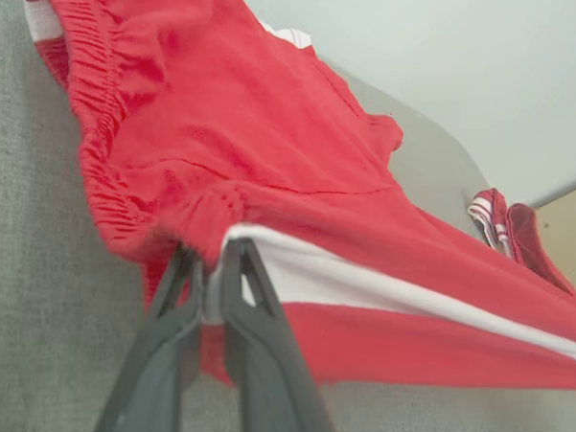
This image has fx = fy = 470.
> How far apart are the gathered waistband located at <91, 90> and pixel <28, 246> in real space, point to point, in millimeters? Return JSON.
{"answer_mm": 64}
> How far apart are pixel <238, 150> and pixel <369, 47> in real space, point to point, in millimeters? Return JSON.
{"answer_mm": 550}
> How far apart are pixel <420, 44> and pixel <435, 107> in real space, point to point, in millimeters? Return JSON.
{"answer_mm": 165}
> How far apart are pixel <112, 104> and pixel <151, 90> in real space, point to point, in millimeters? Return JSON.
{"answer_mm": 30}
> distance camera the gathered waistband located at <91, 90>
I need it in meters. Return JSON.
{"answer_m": 0.168}
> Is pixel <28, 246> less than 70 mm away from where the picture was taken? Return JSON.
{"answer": false}
